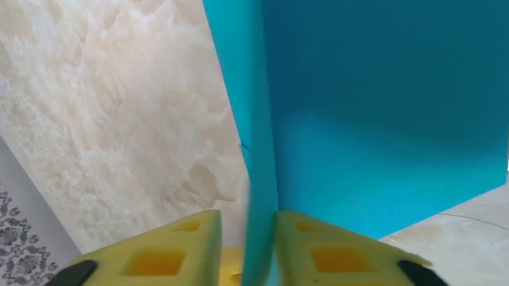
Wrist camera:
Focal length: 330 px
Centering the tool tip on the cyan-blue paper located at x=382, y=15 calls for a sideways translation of three centimetres to the right.
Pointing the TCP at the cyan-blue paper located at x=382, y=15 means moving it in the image up.
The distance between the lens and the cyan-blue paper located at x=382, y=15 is eight centimetres.
